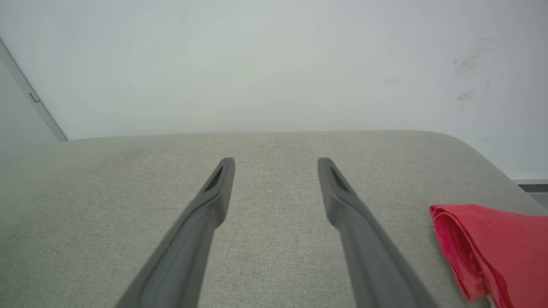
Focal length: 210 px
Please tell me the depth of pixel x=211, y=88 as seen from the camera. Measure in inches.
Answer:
24.9
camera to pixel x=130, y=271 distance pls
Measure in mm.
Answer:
234
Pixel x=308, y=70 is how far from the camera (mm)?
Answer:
573
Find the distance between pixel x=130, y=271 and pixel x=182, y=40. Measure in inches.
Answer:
22.2
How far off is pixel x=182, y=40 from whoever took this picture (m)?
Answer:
0.570
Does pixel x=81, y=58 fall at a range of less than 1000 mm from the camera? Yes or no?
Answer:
yes
